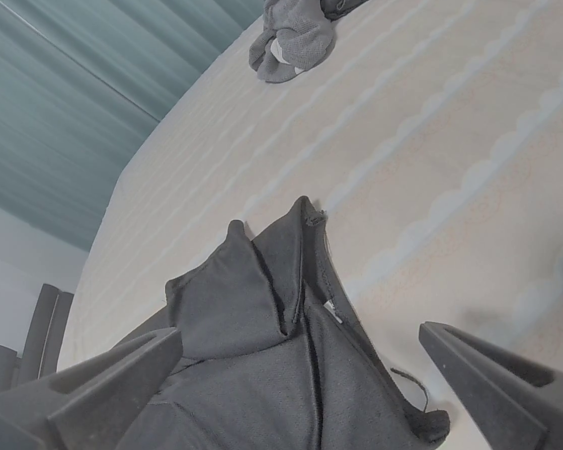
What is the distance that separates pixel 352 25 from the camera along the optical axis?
1.093 feet

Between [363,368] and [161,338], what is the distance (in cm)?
10.8

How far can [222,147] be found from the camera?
1.418 feet

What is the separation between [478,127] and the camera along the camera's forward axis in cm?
14.7

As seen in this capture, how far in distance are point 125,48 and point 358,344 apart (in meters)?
1.784

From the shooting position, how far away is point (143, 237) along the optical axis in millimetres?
523

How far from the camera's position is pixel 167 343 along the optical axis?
0.085 metres

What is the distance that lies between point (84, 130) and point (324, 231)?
6.479 feet

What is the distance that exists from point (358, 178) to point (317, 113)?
0.125m

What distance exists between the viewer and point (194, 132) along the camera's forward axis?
61.6 cm

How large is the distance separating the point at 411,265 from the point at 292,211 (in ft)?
0.360

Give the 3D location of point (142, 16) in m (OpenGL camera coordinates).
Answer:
(-0.797, 1.133, -1.084)

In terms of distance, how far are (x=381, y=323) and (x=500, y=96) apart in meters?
0.182

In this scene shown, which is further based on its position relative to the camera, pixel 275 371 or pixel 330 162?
pixel 330 162

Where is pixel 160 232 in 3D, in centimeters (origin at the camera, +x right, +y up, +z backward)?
(-22.2, -1.6, -45.8)

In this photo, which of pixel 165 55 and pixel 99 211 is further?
pixel 99 211

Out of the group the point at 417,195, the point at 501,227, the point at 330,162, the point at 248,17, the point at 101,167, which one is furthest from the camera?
the point at 101,167

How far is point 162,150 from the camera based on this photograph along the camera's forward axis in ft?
2.678

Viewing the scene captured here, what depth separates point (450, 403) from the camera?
10.3 cm

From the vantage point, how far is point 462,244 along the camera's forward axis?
13.1 centimetres

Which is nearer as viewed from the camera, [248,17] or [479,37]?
[479,37]

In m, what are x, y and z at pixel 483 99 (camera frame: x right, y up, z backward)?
(0.153, 0.092, -0.150)

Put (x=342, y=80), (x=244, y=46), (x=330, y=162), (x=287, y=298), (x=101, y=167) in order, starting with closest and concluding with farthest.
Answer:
(x=287, y=298)
(x=330, y=162)
(x=342, y=80)
(x=244, y=46)
(x=101, y=167)
